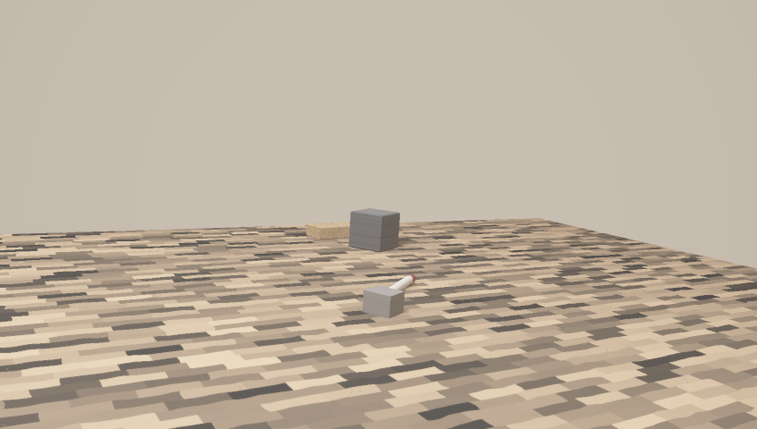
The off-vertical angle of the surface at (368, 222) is 0 degrees.
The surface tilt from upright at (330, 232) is 0 degrees.
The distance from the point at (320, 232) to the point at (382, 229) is 111 millimeters.
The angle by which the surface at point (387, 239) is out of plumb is 0 degrees.
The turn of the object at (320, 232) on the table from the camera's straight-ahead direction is 51 degrees.
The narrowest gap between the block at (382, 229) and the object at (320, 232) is 40 millimeters.
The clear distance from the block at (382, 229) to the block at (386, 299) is 266 millimeters.
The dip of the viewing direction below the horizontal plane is 8 degrees.
